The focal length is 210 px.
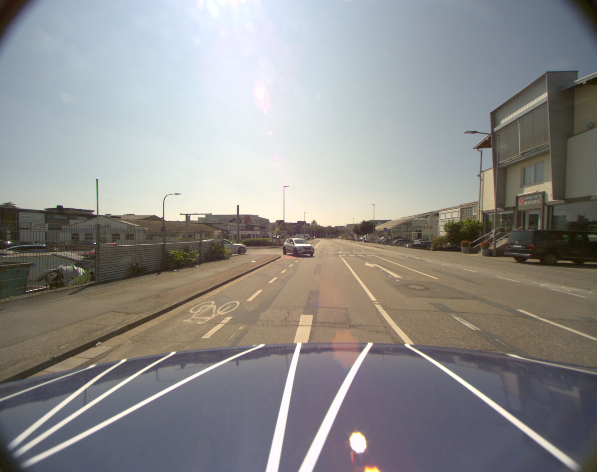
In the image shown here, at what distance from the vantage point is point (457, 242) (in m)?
23.1

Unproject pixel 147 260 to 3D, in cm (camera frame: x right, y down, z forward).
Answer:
(-559, 80, 769)

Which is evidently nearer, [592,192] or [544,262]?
[544,262]

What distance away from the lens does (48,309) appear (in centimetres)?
439

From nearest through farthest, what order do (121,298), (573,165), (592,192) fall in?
(121,298) < (592,192) < (573,165)

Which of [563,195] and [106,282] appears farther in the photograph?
[563,195]

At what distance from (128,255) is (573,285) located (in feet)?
54.4

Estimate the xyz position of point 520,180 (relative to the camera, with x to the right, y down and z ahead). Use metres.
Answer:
(18.76, -4.89, 17.83)

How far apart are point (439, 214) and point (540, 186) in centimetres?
5148

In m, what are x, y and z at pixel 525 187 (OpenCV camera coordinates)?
(19.14, -4.28, 17.75)

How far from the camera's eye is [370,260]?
16.4 metres

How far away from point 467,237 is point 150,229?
158 feet

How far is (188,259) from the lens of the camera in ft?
31.4

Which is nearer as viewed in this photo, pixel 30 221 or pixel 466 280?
pixel 466 280

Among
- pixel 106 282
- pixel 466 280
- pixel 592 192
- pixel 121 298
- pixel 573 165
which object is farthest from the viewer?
pixel 573 165

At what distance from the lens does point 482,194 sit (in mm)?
22053

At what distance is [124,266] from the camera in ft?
22.4

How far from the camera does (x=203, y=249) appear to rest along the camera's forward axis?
1115 centimetres

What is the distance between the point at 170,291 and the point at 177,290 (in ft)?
0.70

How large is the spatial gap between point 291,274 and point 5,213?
223ft

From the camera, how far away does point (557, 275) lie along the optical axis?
10.00 metres

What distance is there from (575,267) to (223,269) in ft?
67.0

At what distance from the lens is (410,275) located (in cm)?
995
